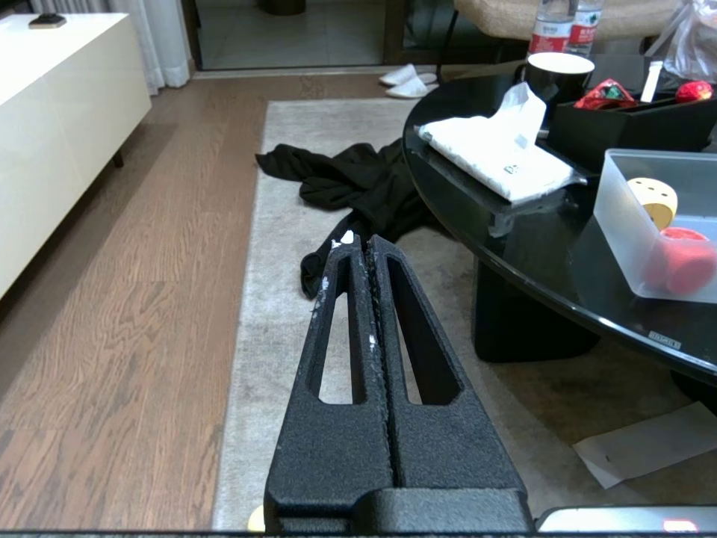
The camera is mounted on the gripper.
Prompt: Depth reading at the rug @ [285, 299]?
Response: Roughly 111.0cm from the viewpoint.

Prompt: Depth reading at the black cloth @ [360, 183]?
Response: Roughly 140.7cm from the viewpoint.

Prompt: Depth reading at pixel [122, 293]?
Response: Roughly 109.5cm from the viewpoint.

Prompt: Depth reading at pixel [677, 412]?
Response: Roughly 89.4cm from the viewpoint.

